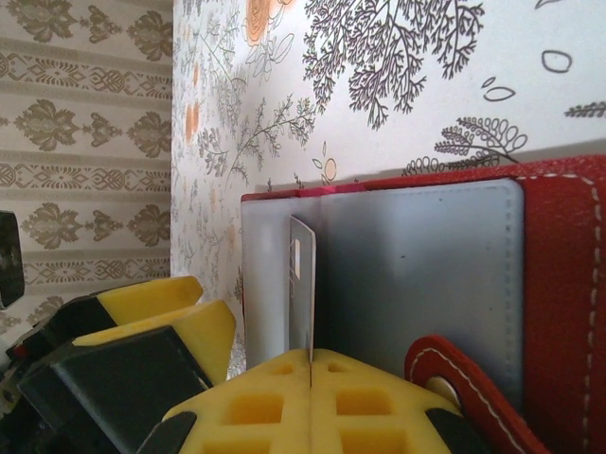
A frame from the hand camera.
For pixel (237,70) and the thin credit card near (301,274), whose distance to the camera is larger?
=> In terms of distance to the camera, between pixel (237,70) and the thin credit card near (301,274) the larger belongs to pixel (237,70).
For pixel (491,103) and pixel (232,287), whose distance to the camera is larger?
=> In terms of distance to the camera, between pixel (491,103) and pixel (232,287) the larger belongs to pixel (232,287).
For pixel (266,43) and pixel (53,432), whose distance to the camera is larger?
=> In terms of distance to the camera, between pixel (266,43) and pixel (53,432) the larger belongs to pixel (266,43).
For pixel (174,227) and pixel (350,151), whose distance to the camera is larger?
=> In terms of distance to the camera, between pixel (174,227) and pixel (350,151) the larger belongs to pixel (174,227).
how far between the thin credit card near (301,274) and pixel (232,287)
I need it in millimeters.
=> The distance separating the thin credit card near (301,274) and pixel (232,287) is roughly 135 mm.
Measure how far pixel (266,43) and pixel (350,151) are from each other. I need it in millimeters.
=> The estimated distance from pixel (350,151) to pixel (266,43) is 95 mm.
